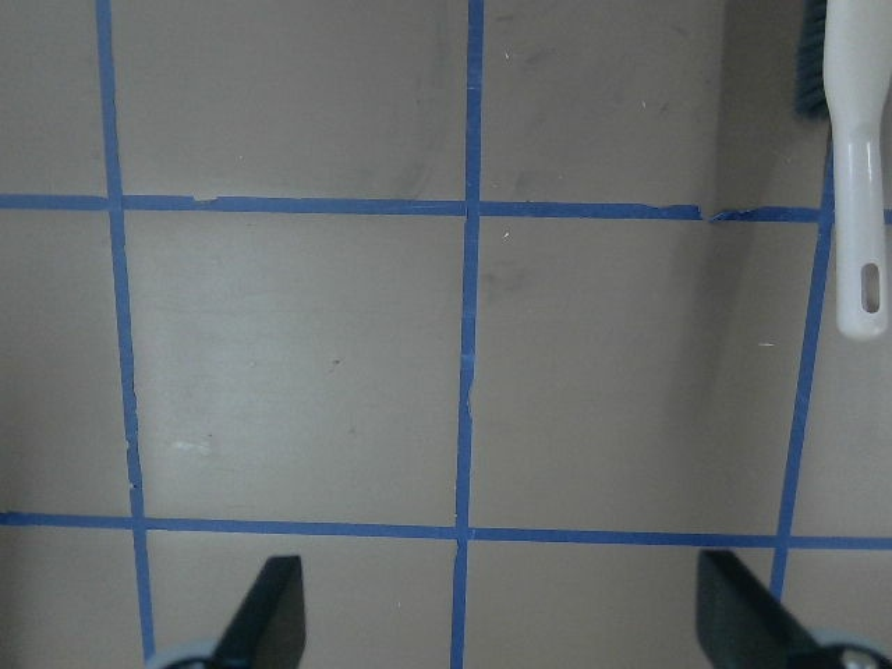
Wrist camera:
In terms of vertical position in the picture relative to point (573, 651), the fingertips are further up.
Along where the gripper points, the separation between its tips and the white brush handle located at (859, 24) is 0.217 m.
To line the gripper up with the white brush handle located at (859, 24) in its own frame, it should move 0.217 m right and 0.213 m up.
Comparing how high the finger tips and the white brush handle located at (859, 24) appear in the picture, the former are lower.
